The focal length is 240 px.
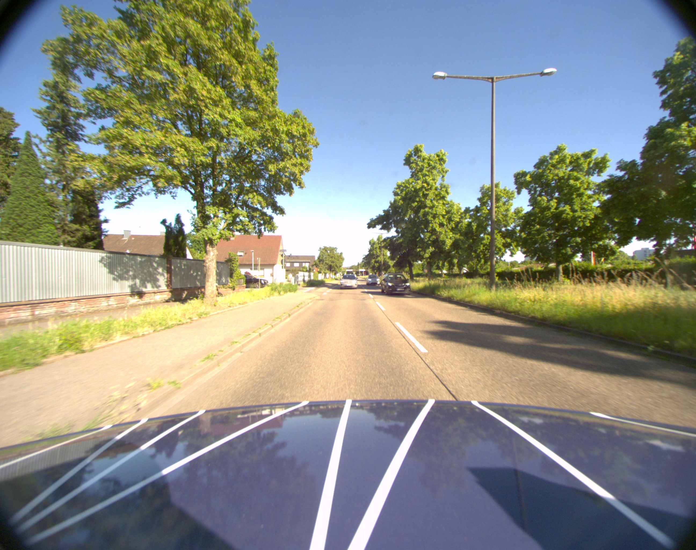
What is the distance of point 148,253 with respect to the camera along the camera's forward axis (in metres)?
35.1

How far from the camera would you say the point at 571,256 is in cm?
2341

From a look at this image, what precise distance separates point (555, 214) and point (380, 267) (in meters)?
41.9

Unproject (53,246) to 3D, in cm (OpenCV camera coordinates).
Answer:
(-939, -97, 776)

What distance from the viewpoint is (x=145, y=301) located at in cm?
1055

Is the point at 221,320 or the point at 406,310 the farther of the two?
the point at 406,310

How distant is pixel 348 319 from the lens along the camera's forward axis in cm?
922

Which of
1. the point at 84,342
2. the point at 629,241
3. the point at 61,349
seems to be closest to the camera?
the point at 61,349

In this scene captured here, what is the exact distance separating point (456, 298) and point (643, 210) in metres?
13.6

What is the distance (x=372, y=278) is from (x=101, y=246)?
30.8 metres

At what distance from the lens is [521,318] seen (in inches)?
305

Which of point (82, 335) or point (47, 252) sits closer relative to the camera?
point (82, 335)

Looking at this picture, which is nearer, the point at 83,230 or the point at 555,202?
the point at 83,230

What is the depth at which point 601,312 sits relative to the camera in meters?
6.30

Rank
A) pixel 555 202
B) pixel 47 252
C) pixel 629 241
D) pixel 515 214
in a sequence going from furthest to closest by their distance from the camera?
pixel 515 214 → pixel 555 202 → pixel 629 241 → pixel 47 252

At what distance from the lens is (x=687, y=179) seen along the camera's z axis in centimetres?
1419

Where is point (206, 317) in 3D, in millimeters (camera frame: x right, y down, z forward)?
(-4836, 1353, 8273)

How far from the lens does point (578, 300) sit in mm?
7697

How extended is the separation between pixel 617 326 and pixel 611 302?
133cm

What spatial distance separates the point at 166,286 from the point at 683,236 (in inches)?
1118

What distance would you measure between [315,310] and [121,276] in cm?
773

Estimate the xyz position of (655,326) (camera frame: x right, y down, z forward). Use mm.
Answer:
(6274, 1009, 5011)

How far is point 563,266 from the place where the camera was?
84.0 feet
